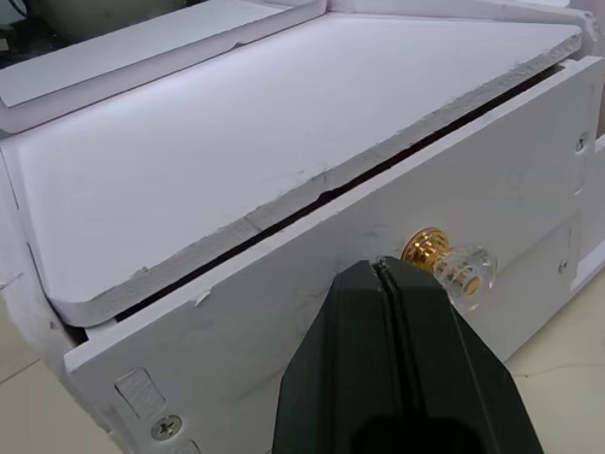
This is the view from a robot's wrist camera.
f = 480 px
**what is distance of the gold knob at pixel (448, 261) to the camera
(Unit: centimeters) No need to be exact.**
11 centimeters or so.

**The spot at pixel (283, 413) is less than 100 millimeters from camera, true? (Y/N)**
Y

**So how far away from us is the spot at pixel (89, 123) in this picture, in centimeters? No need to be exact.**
Somewhere near 16 centimeters.

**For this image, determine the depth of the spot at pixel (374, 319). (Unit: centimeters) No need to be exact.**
I'd estimate 7 centimeters.

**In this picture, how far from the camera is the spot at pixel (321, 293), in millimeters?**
It's roughly 99 millimeters from the lens.

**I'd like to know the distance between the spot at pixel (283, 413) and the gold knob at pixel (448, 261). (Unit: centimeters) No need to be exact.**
6 centimeters

